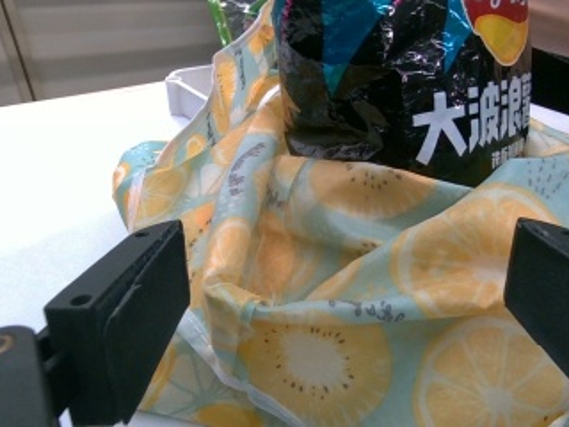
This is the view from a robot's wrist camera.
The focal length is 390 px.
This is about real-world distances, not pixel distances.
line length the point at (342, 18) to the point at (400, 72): 24 mm
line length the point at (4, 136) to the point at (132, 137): 108 mm
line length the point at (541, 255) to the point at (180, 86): 386 mm
